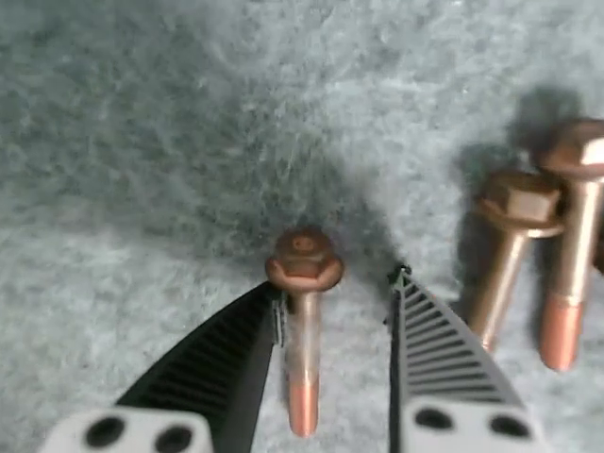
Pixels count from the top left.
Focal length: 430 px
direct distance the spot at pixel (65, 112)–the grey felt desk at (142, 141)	1.9cm.
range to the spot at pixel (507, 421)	6.9cm.
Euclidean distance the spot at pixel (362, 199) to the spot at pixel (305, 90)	3.1cm.
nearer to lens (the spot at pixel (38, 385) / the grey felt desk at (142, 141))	The grey felt desk at (142, 141).
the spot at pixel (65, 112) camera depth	10.4cm.
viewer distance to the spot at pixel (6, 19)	9.6cm.
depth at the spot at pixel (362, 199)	11.1cm.
